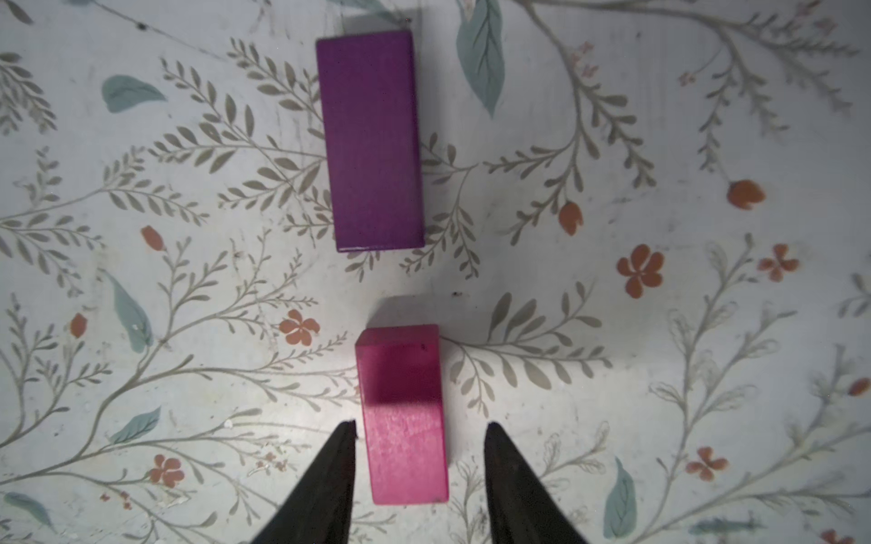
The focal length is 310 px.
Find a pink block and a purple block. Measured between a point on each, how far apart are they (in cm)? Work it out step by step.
Pink block: at (397, 352), depth ≈ 10.2 cm
Purple block: at (364, 65), depth ≈ 9.0 cm
Offset in the image plane ≈ 8.3 cm
Depth offset = 10.2 - 9.0 = 1.2 cm
Distance = √(offset in the image plane² + depth offset²) = √(8.3² + 1.2²) = 8.4 cm
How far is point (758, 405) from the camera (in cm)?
11.5
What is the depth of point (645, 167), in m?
0.103
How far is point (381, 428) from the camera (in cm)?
10.7
